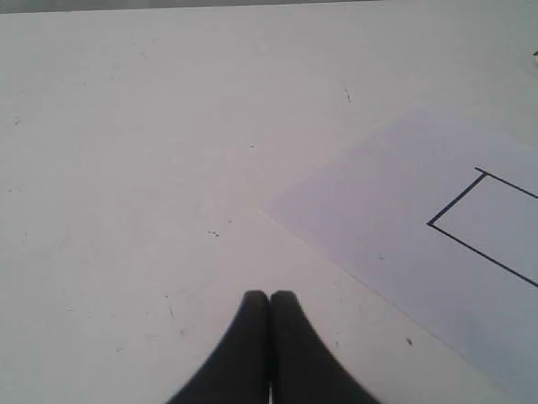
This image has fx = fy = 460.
the square seen at (x=501, y=228) depth estimate (millimetres): 319
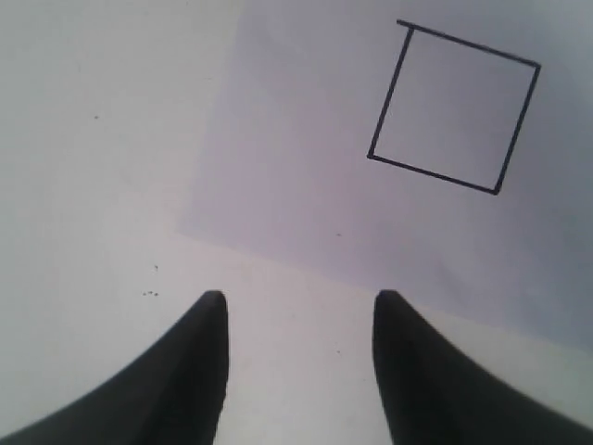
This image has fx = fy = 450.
the drawn square seen at (x=454, y=106) depth estimate (millimetres): 273
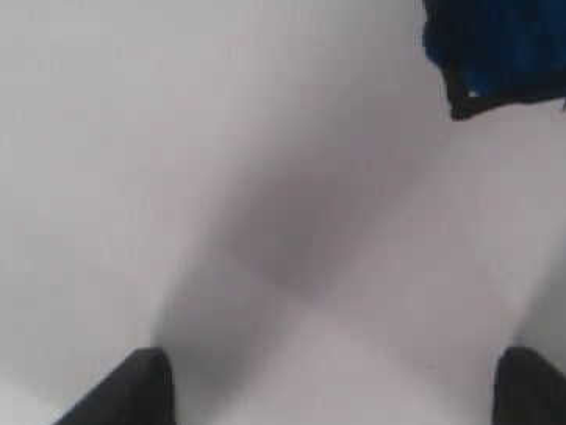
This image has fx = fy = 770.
the white paper sheet seen at (x=61, y=94) depth estimate (millimetres): 112
